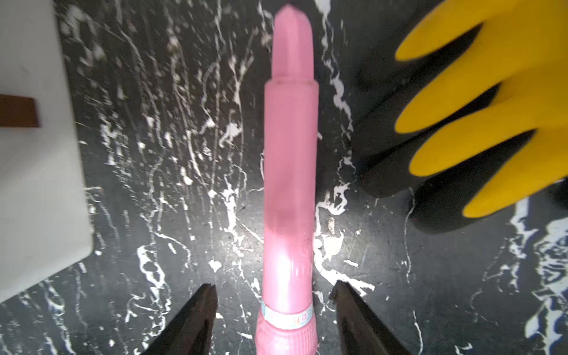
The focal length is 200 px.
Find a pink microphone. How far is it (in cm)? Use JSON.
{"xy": [287, 334], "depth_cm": 12.8}
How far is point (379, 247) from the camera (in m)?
0.14
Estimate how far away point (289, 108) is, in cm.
11.0
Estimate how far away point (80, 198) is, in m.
0.19
